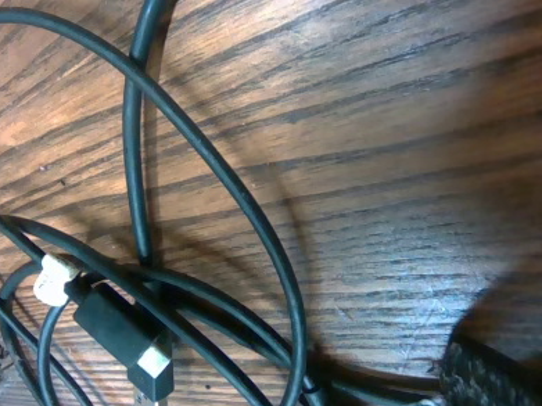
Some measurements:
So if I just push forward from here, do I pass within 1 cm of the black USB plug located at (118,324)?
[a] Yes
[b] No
[b] No
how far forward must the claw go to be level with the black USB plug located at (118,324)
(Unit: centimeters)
1.9 cm.
